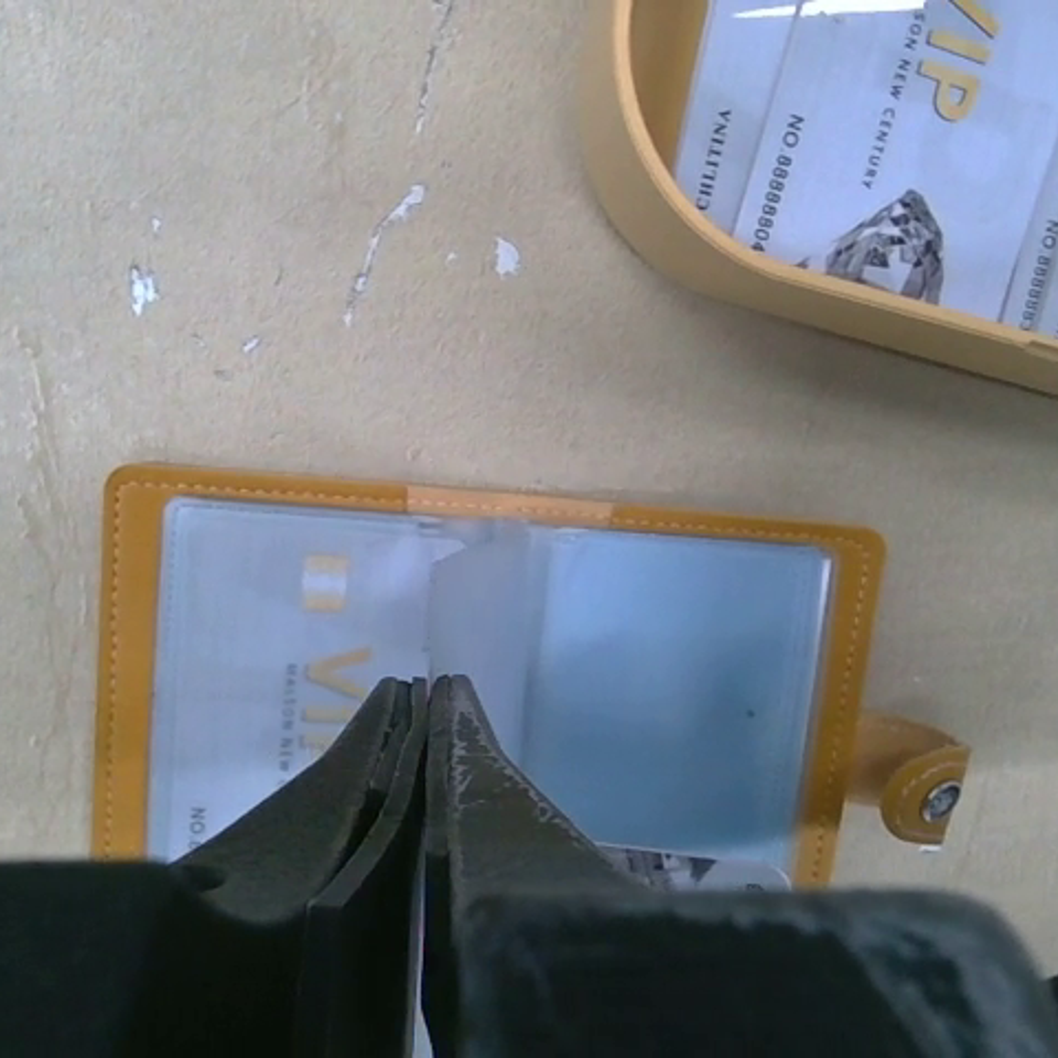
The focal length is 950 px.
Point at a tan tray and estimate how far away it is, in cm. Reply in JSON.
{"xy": [715, 263], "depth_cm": 15.7}
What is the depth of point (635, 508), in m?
0.20
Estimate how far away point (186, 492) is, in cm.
18.8
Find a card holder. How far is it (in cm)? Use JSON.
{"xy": [649, 629], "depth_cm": 20.0}
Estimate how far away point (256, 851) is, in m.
0.08
